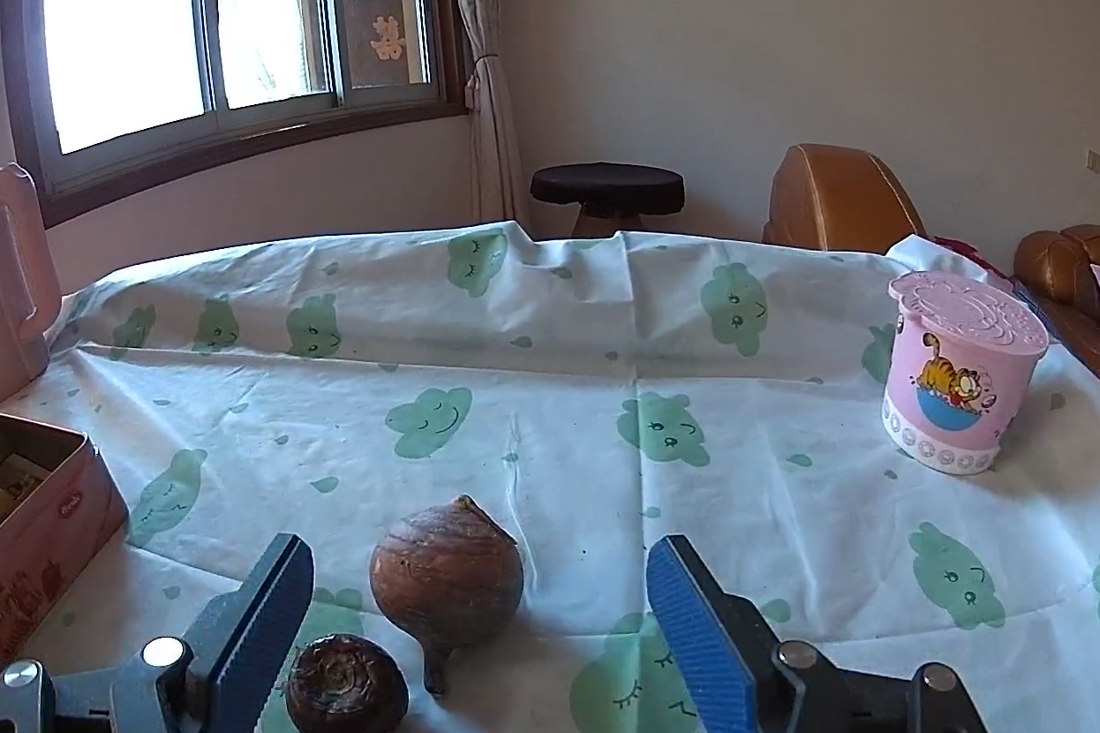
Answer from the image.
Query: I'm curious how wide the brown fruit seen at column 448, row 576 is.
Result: From the image, the width of the brown fruit seen at column 448, row 576 is estimated at 4.6 cm.
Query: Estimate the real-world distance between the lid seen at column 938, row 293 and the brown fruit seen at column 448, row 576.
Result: Straight-line distance, the lid seen at column 938, row 293 to the brown fruit seen at column 448, row 576: 28.6 cm.
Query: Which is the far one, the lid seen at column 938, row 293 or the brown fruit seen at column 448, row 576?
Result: When the lid seen at column 938, row 293 and the brown fruit seen at column 448, row 576 are compared by camera distance, the farther is the lid.
